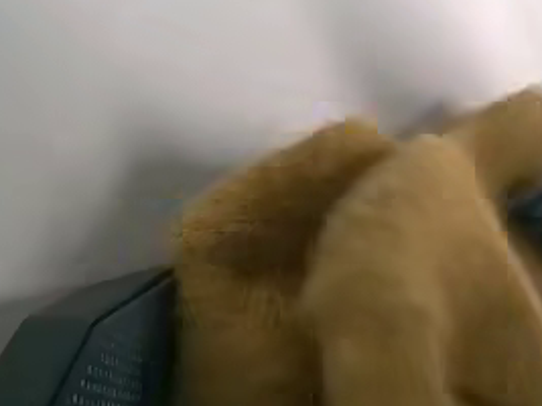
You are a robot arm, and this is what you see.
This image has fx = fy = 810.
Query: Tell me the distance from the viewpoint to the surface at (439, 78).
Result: 20.7 cm
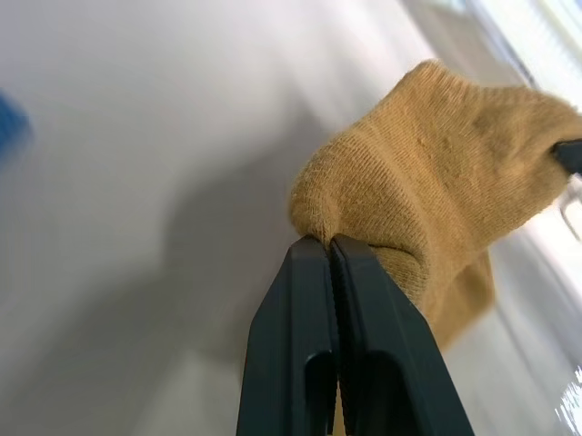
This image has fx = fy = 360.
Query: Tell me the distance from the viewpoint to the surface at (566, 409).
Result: 23.5 cm
